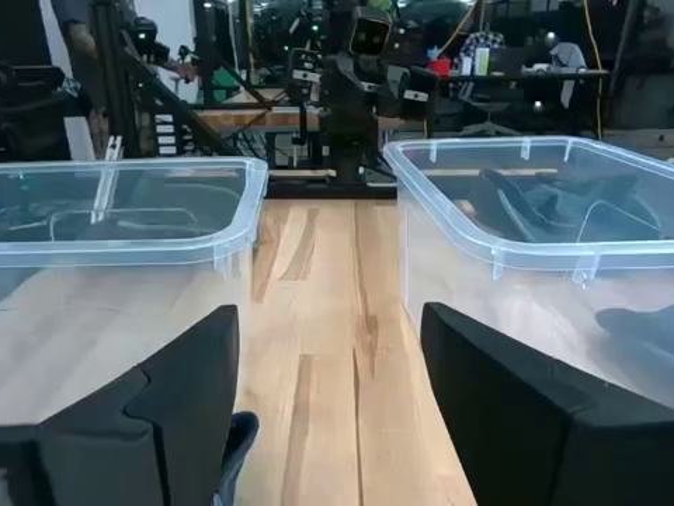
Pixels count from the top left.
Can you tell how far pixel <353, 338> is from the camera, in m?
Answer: The camera is 0.398 metres from pixel <353, 338>.
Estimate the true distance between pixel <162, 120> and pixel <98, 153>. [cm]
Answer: Estimated: 12.5 centimetres.
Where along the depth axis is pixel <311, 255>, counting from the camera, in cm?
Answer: Estimated at 55.2 centimetres.
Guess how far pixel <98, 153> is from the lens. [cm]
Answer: It's roughly 73.5 centimetres from the lens.
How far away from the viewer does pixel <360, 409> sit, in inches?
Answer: Somewhere near 12.6 inches.
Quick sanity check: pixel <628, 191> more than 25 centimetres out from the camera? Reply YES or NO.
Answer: YES
